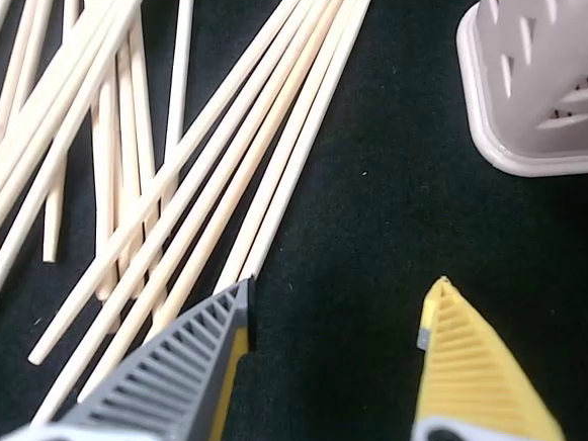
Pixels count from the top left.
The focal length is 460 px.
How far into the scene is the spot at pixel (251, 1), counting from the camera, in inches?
Roughly 7.5 inches.
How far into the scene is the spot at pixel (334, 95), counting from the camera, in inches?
Roughly 6.9 inches.
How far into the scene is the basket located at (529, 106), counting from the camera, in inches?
Roughly 5.5 inches.
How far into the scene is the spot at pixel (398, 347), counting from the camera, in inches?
Roughly 5.9 inches.
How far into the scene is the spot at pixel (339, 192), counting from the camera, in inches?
Roughly 6.5 inches.
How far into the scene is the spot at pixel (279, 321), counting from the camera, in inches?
Roughly 6.1 inches.
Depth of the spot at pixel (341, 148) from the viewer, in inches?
Roughly 6.7 inches.
